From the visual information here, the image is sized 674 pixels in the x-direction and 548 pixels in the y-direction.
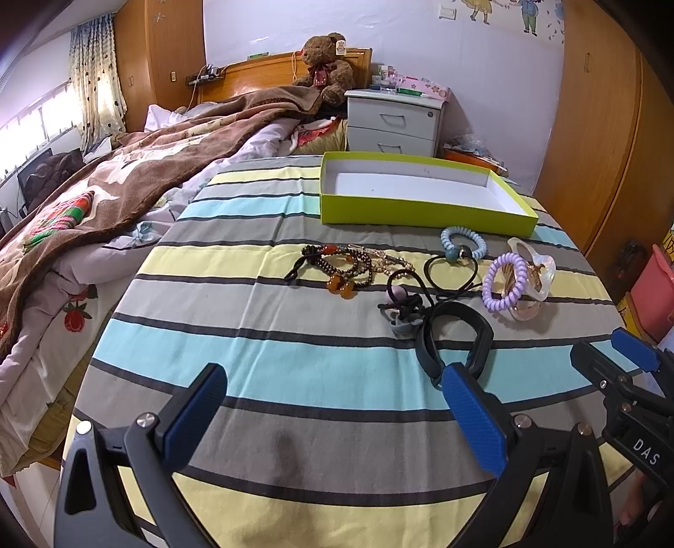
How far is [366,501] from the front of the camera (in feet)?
0.339

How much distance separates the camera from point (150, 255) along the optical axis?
0.793 ft

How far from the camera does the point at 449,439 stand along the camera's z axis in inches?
4.94

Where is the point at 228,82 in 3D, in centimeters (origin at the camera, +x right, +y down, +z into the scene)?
(-78.4, -155.3, 136.0)

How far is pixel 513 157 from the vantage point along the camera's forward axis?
105.6 cm

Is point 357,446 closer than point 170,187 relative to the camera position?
Yes

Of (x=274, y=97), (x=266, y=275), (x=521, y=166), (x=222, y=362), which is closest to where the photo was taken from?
(x=222, y=362)

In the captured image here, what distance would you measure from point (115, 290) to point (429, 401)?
57.7cm

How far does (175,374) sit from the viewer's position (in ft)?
0.500

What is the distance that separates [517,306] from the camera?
0.622 ft

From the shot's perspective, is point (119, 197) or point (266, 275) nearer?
point (266, 275)

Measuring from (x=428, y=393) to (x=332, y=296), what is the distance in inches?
4.04

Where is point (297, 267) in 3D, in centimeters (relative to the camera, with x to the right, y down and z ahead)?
(-3.0, -1.9, 21.7)

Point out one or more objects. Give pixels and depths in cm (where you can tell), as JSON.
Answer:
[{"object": "blue coil hair tie", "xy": [464, 243]}, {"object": "purple coil tie", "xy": [504, 285]}, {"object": "striped bedspread", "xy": [295, 371], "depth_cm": 15.9}]

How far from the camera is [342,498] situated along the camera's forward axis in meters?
0.105

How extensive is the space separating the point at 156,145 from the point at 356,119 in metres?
1.043

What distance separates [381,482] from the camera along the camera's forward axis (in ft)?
0.365

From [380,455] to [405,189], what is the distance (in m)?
0.316
